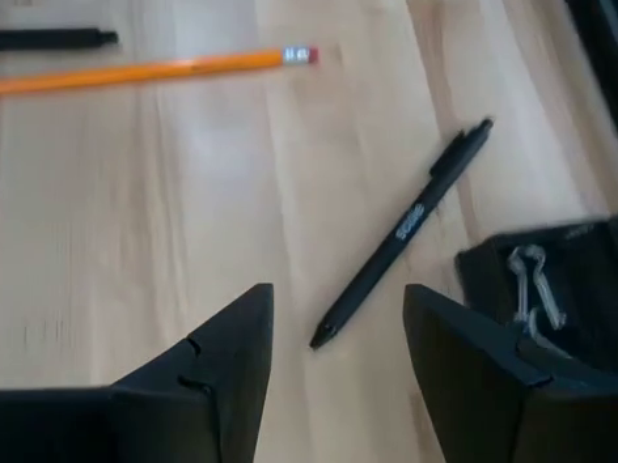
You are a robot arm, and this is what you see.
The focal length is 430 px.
How far off are the gripper fingertips from the binder clip seen at (528, 292)?
1) 2.7 cm
2) 24.1 cm
3) 5.6 cm
4) 11.7 cm
4)
Am I, at my fingertips, closer than 20 cm to the black pen seen at (402, 234)?
1) No
2) Yes
2)
How far sideways must you move the gripper to be aligned with the black organizer seen at (610, 287)?
1) 11.7 cm right
2) 11.7 cm left
1)
12 cm forward along the gripper axis — would that still leave it short of the black organizer seen at (610, 287)?
1) Yes
2) No
2)
